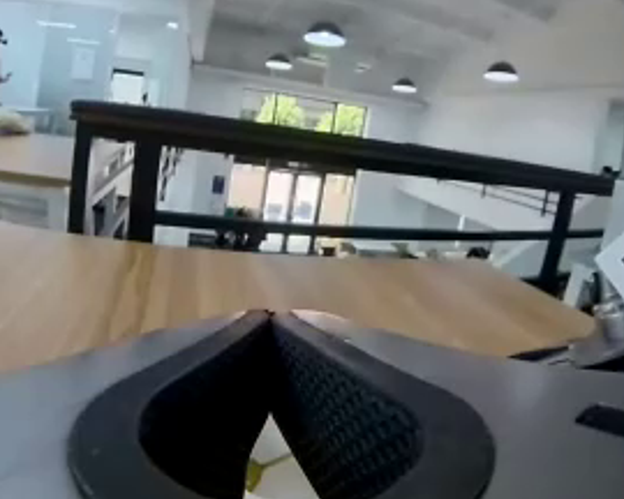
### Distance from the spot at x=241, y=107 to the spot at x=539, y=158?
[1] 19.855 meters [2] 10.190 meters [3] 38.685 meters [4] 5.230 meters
4

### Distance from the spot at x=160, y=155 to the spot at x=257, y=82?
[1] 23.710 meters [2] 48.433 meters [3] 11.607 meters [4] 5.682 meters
4

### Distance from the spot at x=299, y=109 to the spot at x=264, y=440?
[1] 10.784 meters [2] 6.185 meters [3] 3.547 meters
2

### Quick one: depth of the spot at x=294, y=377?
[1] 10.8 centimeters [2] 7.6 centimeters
1

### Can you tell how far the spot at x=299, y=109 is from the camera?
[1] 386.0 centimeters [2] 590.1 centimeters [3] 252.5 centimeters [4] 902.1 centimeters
2

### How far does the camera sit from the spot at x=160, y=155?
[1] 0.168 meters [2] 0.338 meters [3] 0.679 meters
3

